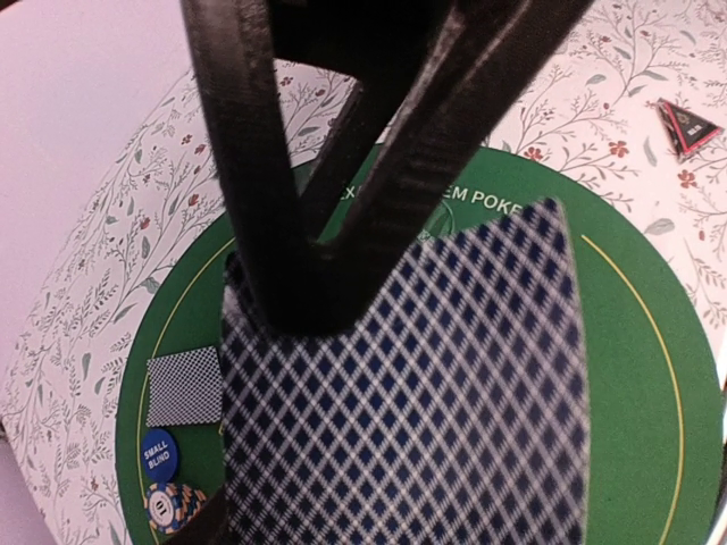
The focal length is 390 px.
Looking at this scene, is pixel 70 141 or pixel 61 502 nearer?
pixel 61 502

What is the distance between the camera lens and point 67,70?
361mm

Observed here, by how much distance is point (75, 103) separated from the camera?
0.391 metres

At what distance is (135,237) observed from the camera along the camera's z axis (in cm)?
38.9

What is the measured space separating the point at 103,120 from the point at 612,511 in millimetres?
681

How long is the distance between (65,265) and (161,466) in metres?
0.340

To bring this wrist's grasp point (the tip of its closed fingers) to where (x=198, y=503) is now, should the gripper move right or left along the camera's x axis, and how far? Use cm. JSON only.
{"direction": "left", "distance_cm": 12.2}

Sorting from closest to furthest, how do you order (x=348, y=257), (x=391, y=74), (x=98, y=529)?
(x=348, y=257) < (x=391, y=74) < (x=98, y=529)

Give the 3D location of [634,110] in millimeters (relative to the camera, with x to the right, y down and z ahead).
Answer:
(237, -135, 258)

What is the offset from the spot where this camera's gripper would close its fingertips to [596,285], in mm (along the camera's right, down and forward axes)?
(154, -40, 127)

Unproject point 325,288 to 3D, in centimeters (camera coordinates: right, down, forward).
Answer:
(-0.6, 0.3, 6.1)

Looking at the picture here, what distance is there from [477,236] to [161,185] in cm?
43.8

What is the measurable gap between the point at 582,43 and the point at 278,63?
0.350 metres

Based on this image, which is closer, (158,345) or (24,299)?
(158,345)

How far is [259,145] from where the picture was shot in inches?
1.93

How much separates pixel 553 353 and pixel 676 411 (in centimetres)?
22.1

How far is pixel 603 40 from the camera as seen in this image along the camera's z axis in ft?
0.969

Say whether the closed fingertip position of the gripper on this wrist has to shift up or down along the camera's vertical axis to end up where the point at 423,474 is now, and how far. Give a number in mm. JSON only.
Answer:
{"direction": "up", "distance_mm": 20}

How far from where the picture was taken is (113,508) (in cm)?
26.8

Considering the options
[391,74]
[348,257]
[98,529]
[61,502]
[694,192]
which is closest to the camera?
[348,257]

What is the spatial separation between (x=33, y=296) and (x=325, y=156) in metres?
0.586

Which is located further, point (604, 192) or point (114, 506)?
point (114, 506)

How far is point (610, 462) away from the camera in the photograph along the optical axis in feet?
0.582

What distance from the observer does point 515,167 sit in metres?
0.272

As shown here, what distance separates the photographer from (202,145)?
0.408m

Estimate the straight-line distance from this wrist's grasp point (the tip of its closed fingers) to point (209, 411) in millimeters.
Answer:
220

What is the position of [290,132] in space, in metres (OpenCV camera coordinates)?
(-0.070, -0.135, 0.366)
